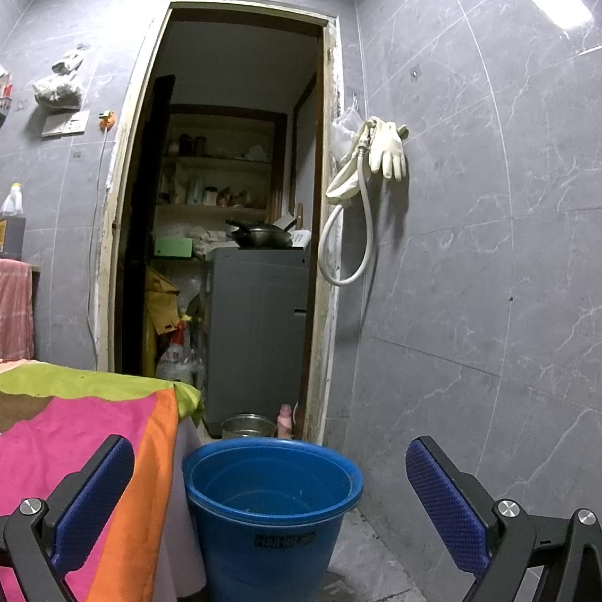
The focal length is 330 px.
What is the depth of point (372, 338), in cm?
97.3
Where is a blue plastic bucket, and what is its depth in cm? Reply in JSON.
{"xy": [270, 502], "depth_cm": 57.1}
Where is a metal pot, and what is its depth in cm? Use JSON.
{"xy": [258, 236], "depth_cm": 152.0}
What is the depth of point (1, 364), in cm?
49.8
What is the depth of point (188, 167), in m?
2.027
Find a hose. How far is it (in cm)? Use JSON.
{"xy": [364, 193], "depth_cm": 84.4}
